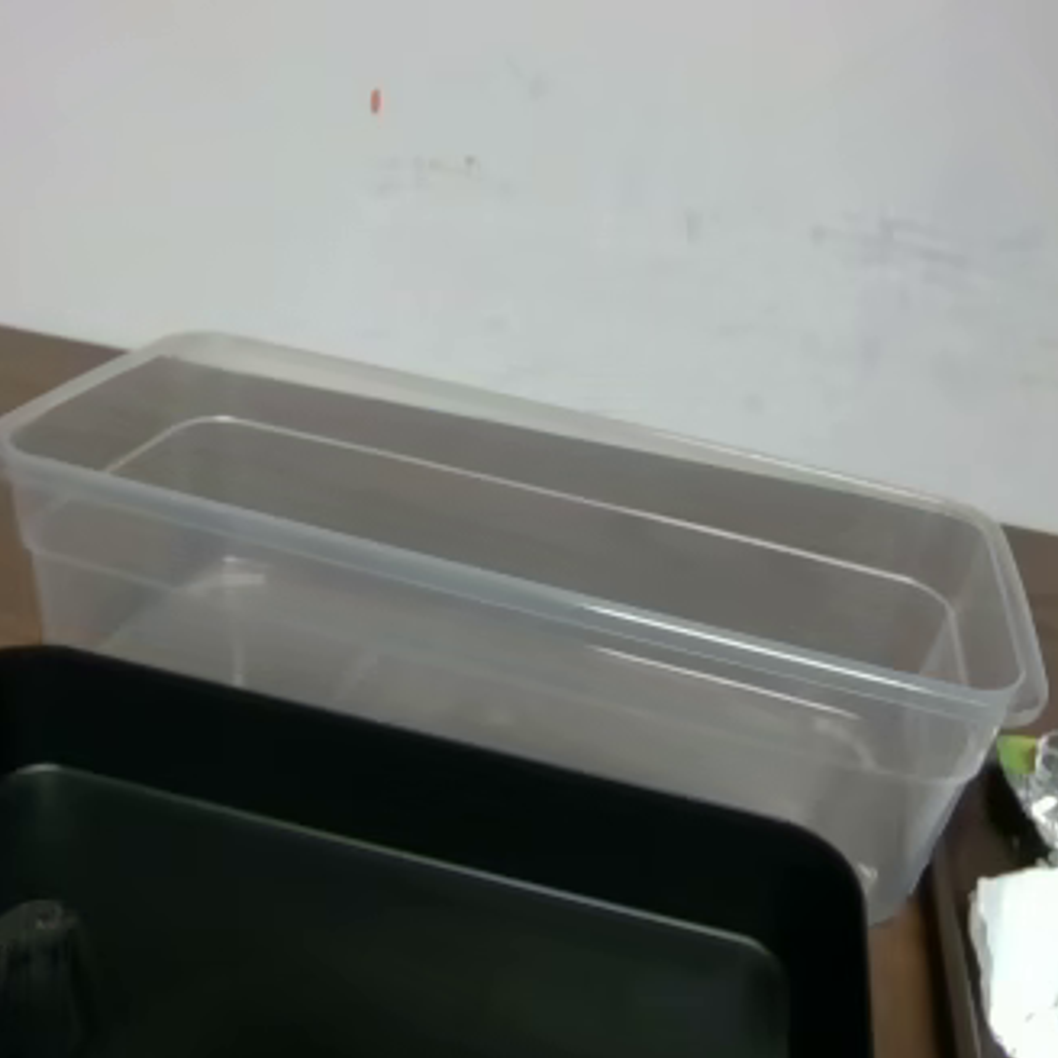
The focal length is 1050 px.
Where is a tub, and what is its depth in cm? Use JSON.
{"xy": [517, 598], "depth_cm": 29.7}
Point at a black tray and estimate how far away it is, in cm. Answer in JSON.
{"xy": [359, 937], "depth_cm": 29.4}
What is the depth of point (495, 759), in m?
0.306
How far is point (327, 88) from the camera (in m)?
0.554
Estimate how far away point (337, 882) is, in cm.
30.9
